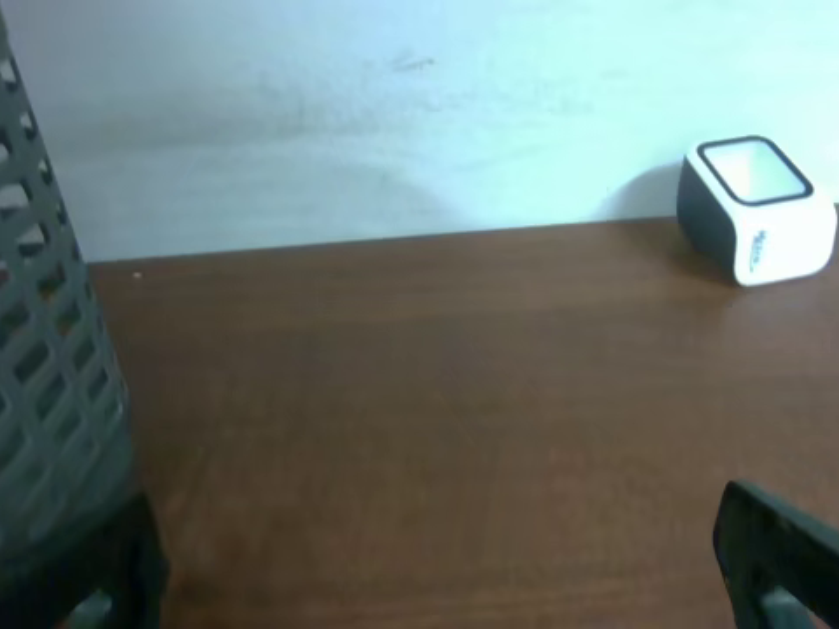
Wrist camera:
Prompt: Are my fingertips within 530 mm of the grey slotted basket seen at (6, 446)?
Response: Yes.

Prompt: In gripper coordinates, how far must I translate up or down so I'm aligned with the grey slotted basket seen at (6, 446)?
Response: Down by 95 mm.

